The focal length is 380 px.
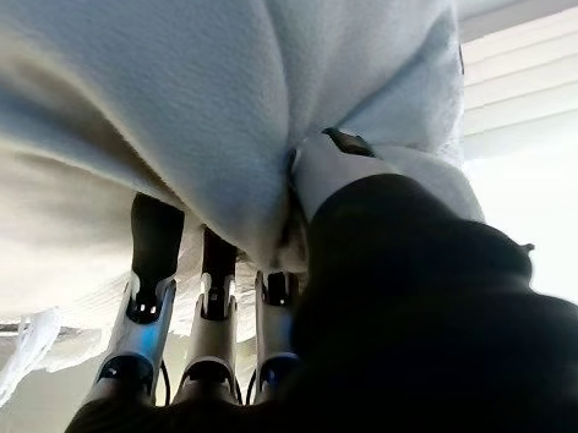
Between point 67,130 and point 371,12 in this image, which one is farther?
point 371,12

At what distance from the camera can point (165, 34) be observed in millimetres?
74

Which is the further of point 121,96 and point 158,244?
point 158,244

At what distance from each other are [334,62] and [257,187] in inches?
1.59

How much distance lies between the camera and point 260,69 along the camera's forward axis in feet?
0.280

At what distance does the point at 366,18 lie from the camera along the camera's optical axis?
10.3 centimetres

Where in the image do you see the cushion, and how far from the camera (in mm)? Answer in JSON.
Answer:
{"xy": [102, 64], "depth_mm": 70}

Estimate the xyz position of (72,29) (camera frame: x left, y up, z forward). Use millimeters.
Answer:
(41, 36, 66)

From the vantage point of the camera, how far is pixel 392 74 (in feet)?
0.370

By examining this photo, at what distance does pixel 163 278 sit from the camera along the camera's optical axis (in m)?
0.104

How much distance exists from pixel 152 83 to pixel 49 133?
2.4 cm

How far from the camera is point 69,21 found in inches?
2.59

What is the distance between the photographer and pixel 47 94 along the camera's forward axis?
0.070 meters

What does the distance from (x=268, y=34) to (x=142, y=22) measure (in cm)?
2.8

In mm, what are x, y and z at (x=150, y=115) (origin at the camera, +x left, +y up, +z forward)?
(29, 21, 76)

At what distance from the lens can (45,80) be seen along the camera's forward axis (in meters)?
0.068
